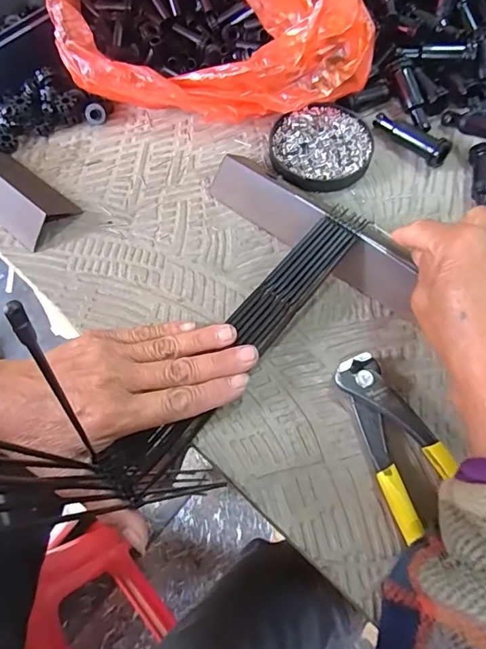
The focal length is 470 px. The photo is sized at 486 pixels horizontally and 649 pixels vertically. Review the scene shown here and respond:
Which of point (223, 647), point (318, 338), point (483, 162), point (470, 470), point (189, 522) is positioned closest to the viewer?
point (470, 470)

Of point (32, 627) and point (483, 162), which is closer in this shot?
point (483, 162)

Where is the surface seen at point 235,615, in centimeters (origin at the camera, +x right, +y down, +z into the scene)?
(-0.8, 24.1, 45.5)

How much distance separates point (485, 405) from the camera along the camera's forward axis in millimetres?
220

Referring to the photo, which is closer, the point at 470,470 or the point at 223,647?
the point at 470,470

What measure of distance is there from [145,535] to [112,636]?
843 mm

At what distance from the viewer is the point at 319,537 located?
0.282 m

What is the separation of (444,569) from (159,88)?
0.371 meters

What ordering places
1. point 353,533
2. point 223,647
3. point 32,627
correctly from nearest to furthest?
1. point 353,533
2. point 223,647
3. point 32,627

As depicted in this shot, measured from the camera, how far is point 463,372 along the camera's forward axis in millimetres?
228

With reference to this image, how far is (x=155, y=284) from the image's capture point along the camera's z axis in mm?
341

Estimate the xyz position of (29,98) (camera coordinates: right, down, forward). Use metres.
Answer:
(-0.195, -0.205, 0.391)

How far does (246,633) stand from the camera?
0.441 metres

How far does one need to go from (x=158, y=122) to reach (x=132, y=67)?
5.2 cm

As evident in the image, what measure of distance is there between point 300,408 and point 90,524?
838mm

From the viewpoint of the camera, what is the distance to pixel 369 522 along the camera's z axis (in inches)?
11.15

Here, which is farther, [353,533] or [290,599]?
[290,599]

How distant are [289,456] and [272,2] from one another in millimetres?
348

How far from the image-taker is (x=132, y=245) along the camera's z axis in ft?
1.162

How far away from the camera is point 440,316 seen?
0.239 metres

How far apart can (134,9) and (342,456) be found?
418 mm

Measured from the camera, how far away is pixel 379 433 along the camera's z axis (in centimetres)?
29.2

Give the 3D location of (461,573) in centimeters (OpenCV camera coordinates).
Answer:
(8.8, 9.8, 21.6)
